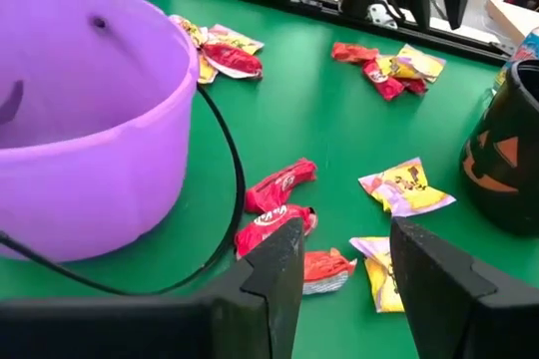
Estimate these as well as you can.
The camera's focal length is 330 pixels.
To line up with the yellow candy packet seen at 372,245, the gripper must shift right.
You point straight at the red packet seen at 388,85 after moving 4 inches right and 1 inch up.
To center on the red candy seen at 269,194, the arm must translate left.
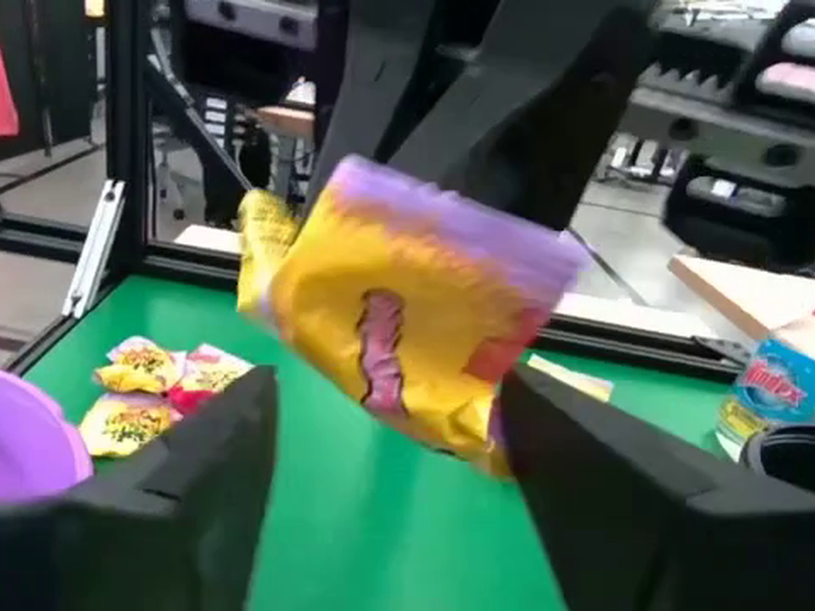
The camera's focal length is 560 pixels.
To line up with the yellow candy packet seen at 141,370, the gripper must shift left.
